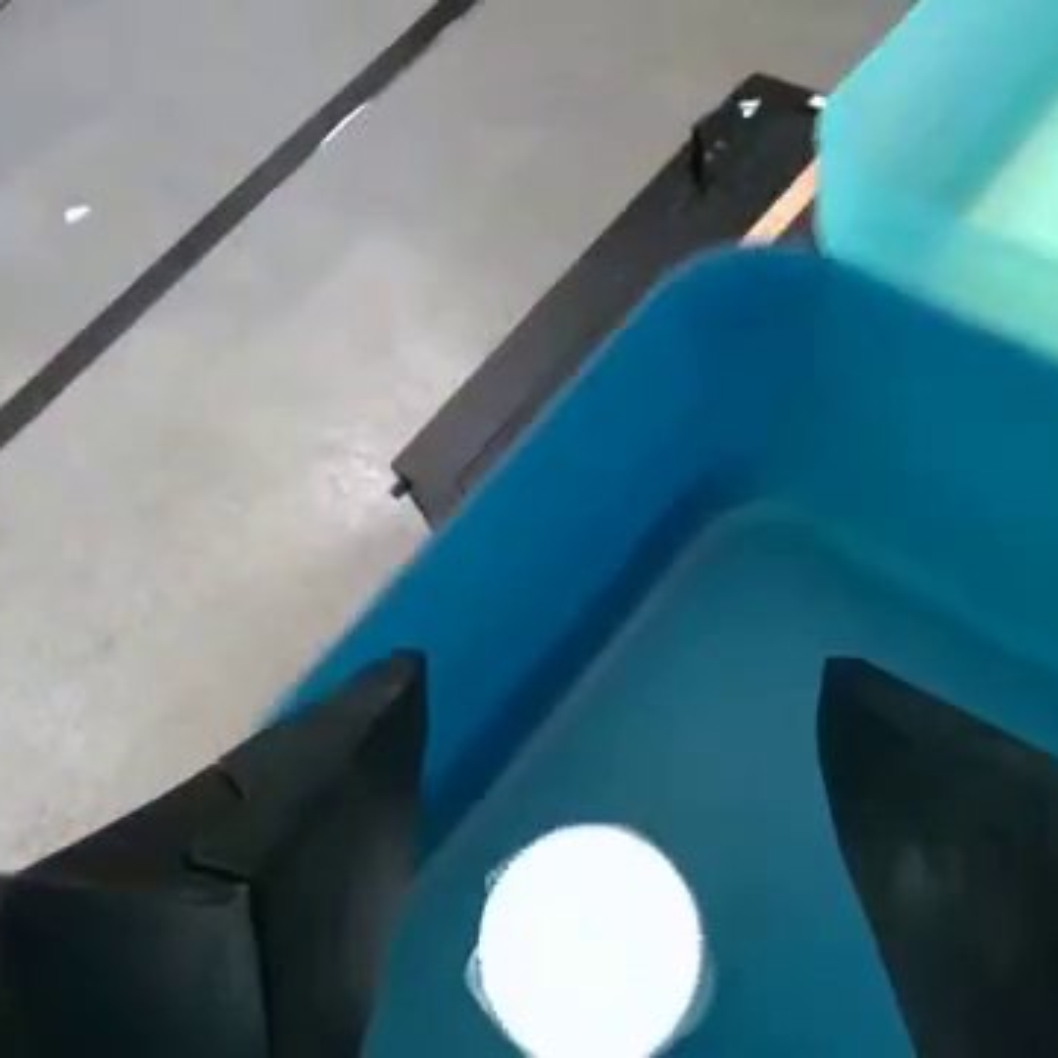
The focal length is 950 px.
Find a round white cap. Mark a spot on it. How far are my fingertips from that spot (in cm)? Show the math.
Where the fingertips would meet: pixel (629, 705), depth ≈ 11.0 cm
Round white cap: pixel (592, 938), depth ≈ 10.9 cm
Forward = object depth − fingertip depth = 10.9 − 11.0 = -0.1 cm
Right of the fingertips ≈ -0.4 cm
Down from the fingertips ≈ 2.7 cm
Straight-line distance = √(forward² + right² + down²) = √((-0.1)² + (-0.4)² + 2.7²) = 2.7 cm
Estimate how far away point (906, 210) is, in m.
0.15
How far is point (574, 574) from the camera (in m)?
0.17
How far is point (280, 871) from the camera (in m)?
0.07
